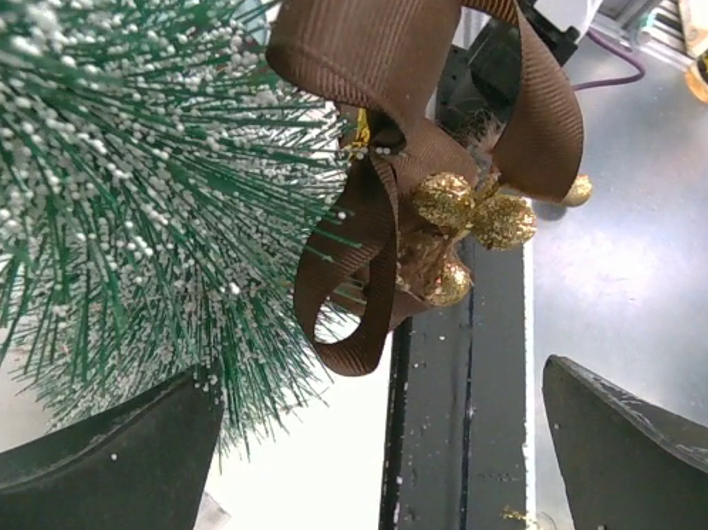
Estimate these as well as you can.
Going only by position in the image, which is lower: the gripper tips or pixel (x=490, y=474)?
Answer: pixel (x=490, y=474)
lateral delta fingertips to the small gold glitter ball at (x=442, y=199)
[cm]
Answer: right by 1.5 cm
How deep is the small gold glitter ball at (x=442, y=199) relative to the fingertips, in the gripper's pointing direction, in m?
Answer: ~0.027 m
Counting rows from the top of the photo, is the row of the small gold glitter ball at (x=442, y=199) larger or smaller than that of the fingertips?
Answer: smaller
